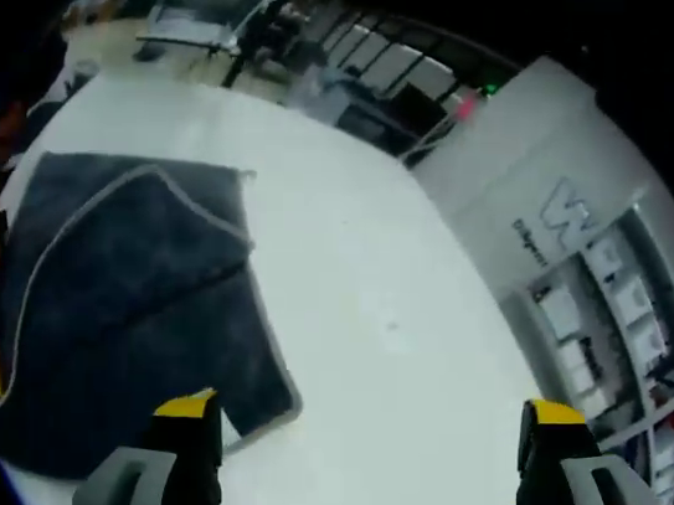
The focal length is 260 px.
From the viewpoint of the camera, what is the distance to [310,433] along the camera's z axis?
0.204 meters

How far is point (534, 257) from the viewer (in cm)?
189.1

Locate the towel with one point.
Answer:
(124, 283)

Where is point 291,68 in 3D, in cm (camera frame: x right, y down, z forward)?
(-84.1, -309.9, 360.1)

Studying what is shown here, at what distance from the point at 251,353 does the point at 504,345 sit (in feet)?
2.180

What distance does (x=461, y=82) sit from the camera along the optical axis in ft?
9.443

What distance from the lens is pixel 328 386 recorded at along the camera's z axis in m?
0.251

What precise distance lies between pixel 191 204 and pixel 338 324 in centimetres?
22.8

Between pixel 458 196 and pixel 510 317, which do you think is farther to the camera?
pixel 458 196

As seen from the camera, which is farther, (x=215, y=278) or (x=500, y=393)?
(x=500, y=393)

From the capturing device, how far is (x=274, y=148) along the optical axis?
0.507 m

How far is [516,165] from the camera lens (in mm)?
1955

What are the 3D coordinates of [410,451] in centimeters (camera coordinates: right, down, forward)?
(8.3, 23.5, 24.0)

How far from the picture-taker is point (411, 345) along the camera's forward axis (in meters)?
0.367

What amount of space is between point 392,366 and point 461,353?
20.2 centimetres

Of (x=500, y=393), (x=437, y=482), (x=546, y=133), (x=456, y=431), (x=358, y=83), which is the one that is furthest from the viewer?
(x=358, y=83)

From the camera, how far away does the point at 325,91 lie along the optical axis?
209.6 centimetres

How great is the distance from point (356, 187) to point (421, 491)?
1.950 ft
